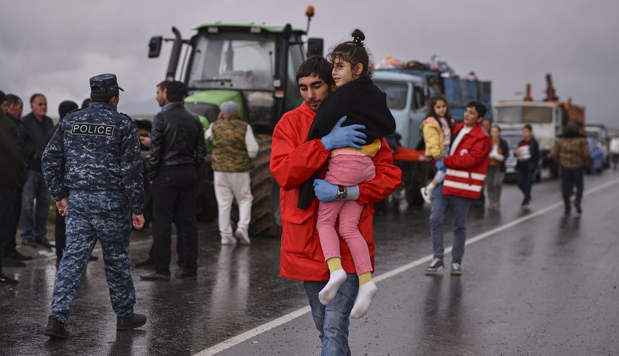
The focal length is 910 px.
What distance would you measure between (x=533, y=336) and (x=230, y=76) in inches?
301

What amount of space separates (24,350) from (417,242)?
299 inches

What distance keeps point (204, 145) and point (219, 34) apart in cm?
438

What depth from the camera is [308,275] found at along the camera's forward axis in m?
4.82

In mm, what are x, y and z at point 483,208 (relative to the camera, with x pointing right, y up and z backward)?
(3672, -644, -19219)

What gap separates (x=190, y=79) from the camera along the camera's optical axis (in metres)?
14.0

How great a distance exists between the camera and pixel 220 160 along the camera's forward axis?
12.1 meters

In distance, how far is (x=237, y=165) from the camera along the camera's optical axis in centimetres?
1209

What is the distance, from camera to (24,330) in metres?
6.92

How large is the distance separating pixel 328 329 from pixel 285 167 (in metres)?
0.87

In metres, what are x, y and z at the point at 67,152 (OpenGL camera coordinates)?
(-1.78, 0.19, -6.74)

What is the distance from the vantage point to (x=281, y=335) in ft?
23.0

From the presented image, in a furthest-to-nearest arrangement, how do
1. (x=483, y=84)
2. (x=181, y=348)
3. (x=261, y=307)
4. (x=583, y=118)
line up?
(x=583, y=118) → (x=483, y=84) → (x=261, y=307) → (x=181, y=348)

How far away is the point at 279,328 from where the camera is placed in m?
7.25

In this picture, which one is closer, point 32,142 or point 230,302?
point 230,302

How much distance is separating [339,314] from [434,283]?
4.99m

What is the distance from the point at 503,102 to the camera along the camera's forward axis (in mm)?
34062

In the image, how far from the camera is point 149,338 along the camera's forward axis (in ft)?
22.3

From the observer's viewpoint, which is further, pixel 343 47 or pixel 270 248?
pixel 270 248

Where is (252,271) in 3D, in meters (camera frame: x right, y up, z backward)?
(-0.63, -1.04, -10.07)

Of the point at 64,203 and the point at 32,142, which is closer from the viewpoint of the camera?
the point at 64,203

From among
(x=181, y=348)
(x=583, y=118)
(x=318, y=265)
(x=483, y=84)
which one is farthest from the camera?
(x=583, y=118)

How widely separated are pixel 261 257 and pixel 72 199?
4632 millimetres
